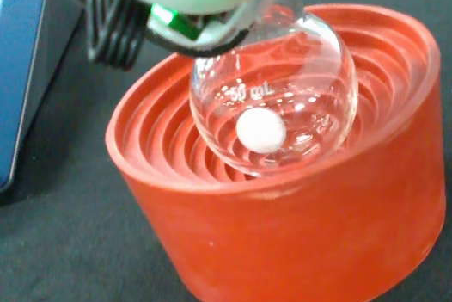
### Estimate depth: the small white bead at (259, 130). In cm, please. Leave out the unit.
13.8

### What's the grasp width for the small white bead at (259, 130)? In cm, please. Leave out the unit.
1.3

